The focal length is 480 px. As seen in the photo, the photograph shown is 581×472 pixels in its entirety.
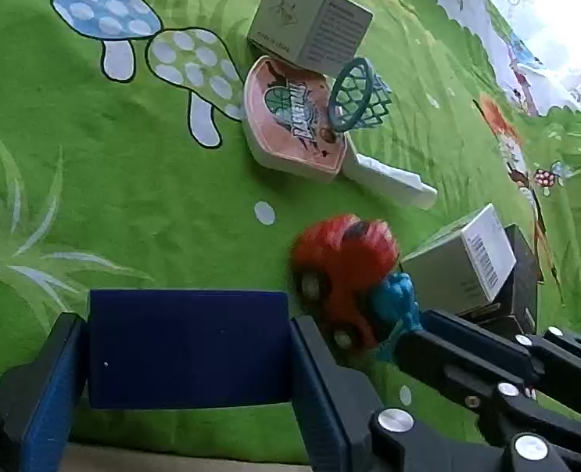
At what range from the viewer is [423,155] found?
327 mm

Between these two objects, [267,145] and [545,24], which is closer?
[267,145]

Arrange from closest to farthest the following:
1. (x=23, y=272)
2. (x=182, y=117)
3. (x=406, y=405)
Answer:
(x=23, y=272) → (x=182, y=117) → (x=406, y=405)

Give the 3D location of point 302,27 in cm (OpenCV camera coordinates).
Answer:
(0.8, -9.5, 20.9)

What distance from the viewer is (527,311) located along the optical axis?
268 mm

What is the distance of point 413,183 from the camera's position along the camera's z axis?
25.7cm

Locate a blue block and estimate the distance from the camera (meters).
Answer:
(188,347), 0.108 meters

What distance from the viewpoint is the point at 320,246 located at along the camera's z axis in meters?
0.186

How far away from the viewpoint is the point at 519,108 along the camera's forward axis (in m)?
0.628

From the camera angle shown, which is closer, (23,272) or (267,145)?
(23,272)

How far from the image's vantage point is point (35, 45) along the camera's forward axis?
0.443ft

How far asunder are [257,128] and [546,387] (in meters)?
0.166

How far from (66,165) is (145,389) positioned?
7.3 cm

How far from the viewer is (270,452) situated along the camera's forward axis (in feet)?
0.513

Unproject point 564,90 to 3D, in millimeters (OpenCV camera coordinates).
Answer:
(458, -217, 671)

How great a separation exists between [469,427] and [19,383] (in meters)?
0.247

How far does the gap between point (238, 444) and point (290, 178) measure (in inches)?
4.45

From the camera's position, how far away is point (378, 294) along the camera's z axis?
7.19 inches
